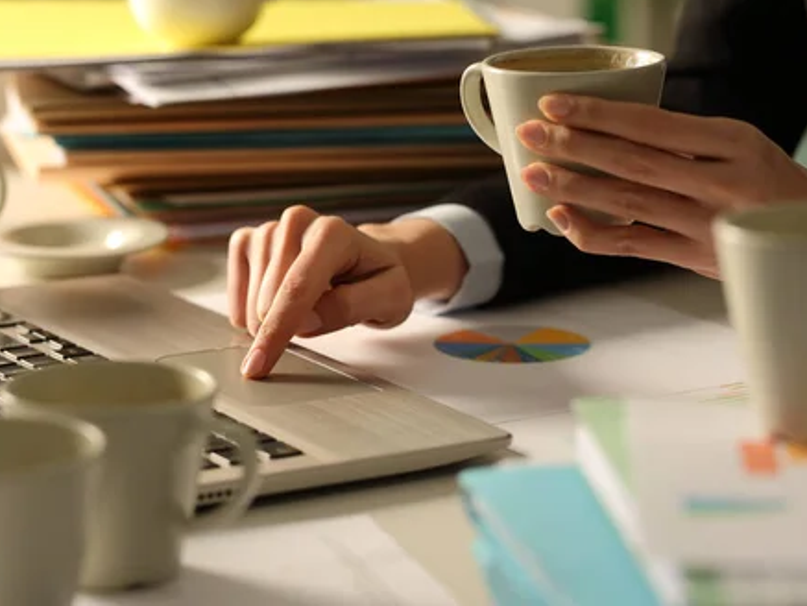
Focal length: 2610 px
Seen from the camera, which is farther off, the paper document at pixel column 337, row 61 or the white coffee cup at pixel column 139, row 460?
The paper document.

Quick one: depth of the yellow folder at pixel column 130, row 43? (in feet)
5.1 feet.

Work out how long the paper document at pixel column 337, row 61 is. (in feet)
0.9 feet.

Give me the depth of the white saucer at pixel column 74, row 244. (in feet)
4.7 feet.

